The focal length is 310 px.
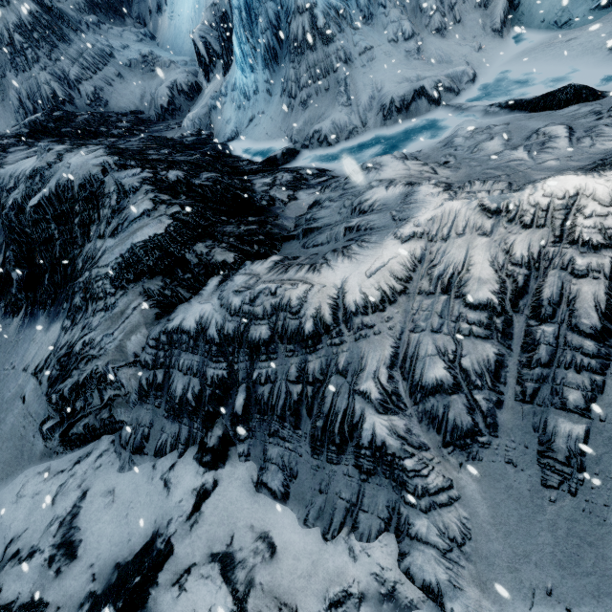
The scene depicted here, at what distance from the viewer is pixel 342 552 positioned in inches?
115

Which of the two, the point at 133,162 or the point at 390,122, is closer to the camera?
the point at 133,162

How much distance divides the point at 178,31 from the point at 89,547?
26364mm

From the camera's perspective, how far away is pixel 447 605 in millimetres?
2482

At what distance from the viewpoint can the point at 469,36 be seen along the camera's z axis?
9.01 metres

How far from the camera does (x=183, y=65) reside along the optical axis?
18156mm

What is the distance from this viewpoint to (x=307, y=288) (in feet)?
11.9

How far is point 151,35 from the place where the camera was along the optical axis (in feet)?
71.7

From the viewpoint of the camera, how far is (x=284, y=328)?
11.8ft

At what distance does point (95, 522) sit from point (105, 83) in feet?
71.3

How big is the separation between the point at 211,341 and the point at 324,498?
2225mm

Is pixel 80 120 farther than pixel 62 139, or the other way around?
pixel 80 120

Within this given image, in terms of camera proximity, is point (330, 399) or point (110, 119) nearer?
point (330, 399)

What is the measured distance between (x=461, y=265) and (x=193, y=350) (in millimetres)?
3418

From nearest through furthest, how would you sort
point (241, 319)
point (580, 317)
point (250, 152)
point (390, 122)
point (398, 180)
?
point (580, 317), point (241, 319), point (398, 180), point (390, 122), point (250, 152)

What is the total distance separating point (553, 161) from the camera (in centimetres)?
416

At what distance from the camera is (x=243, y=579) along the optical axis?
2.99 meters

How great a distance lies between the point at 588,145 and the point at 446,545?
17.3 feet

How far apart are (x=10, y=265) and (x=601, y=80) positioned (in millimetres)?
13265

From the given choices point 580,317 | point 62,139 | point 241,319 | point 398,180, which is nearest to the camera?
point 580,317

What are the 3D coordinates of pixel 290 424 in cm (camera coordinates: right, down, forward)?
(-18, 135, 349)

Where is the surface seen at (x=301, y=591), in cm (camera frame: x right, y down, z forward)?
(-4, 267, 286)

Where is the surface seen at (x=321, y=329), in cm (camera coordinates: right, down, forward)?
(18, 27, 348)
